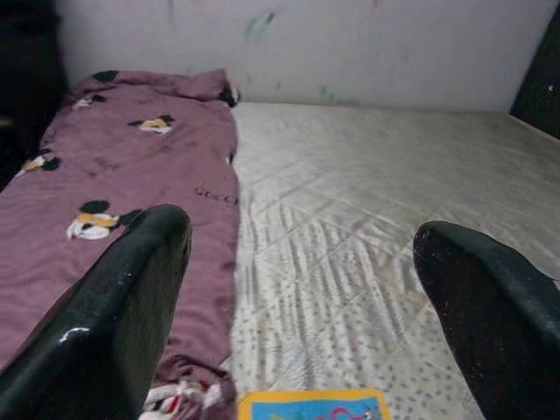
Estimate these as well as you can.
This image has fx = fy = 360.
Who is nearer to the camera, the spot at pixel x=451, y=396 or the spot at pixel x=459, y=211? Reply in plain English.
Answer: Between the spot at pixel x=451, y=396 and the spot at pixel x=459, y=211, the one that comes first in depth is the spot at pixel x=451, y=396.
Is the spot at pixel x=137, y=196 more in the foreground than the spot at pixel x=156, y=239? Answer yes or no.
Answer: No.
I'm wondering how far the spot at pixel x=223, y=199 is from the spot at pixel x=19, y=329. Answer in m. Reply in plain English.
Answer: The vector from the spot at pixel x=19, y=329 to the spot at pixel x=223, y=199 has a length of 0.402 m.
